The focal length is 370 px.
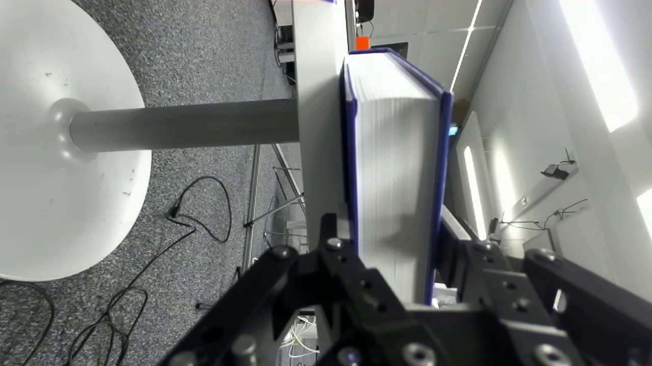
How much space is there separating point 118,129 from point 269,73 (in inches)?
71.65

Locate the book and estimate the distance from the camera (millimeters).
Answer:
(395,153), 131 millimeters

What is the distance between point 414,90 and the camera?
0.440 ft

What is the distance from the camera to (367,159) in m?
0.133

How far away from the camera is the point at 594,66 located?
2665mm

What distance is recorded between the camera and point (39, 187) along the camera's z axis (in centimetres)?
69.7

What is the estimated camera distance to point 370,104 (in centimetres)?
12.6

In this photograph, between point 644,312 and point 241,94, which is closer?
point 644,312

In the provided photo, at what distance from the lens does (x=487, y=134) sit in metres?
4.782

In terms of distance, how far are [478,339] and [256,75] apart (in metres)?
2.274

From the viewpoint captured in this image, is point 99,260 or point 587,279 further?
point 99,260

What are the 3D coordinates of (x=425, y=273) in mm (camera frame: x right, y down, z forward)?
(40, 36, 148)

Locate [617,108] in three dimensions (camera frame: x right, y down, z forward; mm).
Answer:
(1910, -498, 2436)

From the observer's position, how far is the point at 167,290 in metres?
1.178

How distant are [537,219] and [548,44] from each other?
160.6cm

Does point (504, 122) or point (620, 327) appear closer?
point (620, 327)

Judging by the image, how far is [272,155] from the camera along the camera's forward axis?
237.4 centimetres

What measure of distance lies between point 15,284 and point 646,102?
3.000 metres
